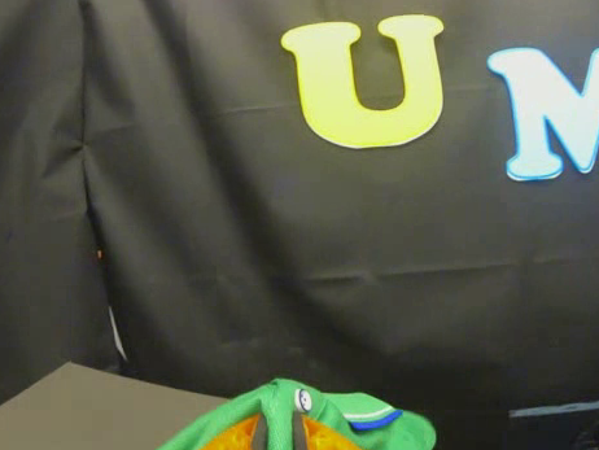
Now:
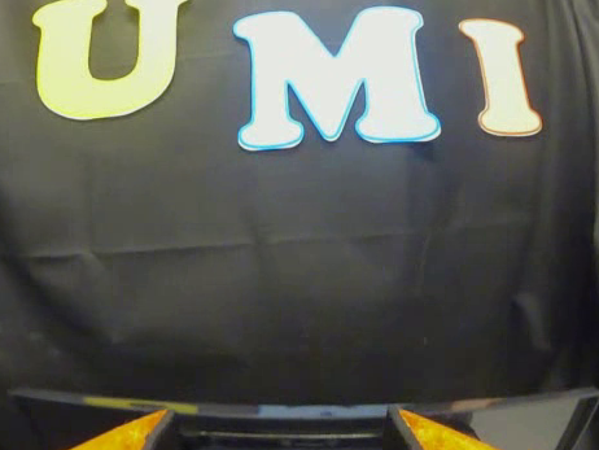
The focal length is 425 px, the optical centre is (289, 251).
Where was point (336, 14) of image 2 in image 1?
[574, 52]
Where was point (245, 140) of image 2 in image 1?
[513, 171]
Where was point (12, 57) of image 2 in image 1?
[267, 82]
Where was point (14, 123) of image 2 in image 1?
[283, 150]
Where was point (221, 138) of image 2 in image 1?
[489, 168]
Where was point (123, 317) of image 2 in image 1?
[401, 330]
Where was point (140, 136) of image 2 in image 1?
[414, 165]
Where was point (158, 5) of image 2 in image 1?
[413, 36]
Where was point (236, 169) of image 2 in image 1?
[504, 197]
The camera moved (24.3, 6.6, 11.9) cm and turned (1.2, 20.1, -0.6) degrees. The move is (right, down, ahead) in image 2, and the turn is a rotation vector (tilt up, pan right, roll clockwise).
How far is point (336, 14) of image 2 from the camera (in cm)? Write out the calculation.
Same point in image 1: (574, 52)
Lens distortion: too large to triangulate
Depth ~ 69.4 cm
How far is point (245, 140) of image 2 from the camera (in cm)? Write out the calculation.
Same point in image 1: (513, 171)
Lens distortion: too large to triangulate
Depth ~ 72.5 cm
